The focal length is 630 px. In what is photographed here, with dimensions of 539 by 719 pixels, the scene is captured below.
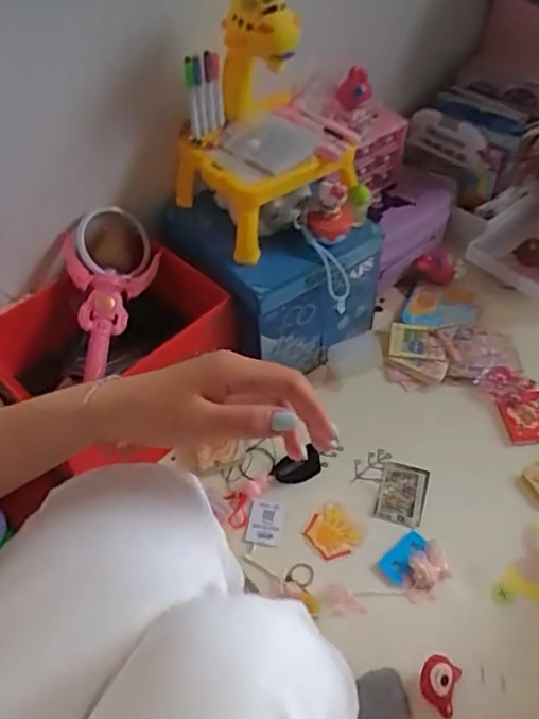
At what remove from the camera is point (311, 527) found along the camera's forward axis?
2.782 ft

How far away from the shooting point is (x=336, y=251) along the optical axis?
2.934 feet

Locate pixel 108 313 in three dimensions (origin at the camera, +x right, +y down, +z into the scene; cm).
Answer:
(-21.9, -6.2, 85.9)

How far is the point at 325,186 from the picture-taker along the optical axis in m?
0.851

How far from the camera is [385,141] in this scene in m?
1.096

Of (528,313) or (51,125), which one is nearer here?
(51,125)

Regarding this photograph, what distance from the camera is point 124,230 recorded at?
2.935 feet

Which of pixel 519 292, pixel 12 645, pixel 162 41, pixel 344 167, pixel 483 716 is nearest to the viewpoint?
pixel 12 645

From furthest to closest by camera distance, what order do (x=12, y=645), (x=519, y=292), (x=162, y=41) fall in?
(x=519, y=292) > (x=162, y=41) > (x=12, y=645)

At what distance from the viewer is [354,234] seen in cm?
91.7

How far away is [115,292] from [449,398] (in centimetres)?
52.8

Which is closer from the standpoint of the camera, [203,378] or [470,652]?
[203,378]

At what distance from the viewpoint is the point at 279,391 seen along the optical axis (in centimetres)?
37.2

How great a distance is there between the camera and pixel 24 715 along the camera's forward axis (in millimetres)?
355

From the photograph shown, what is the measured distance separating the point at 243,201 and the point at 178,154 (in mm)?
133

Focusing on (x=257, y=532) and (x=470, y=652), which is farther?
(x=257, y=532)

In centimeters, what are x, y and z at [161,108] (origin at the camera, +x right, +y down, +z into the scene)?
(-14.6, -34.0, 85.5)

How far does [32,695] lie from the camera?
14.14 inches

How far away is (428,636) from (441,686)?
0.201ft

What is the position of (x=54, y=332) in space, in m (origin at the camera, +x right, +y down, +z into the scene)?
(-0.295, -0.036, 0.865)

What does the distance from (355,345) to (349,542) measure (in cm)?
32.8

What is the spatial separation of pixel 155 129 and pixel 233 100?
116 millimetres

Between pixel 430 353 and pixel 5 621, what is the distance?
2.543 ft
